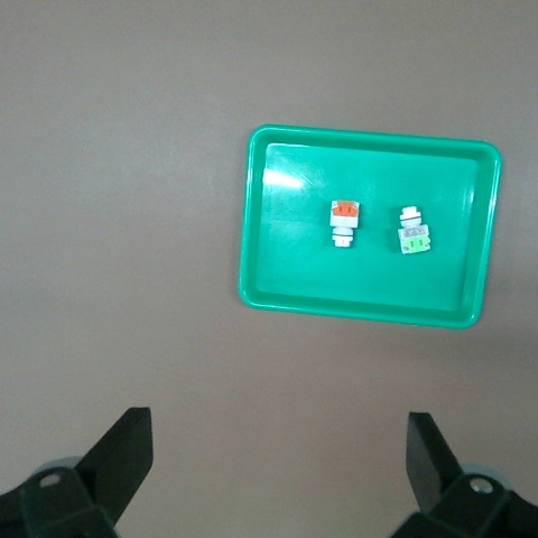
[INFO] the green tray near (302, 167)_width: 34.0 cm
[INFO] the green tray near (302, 167) depth: 60.6 cm
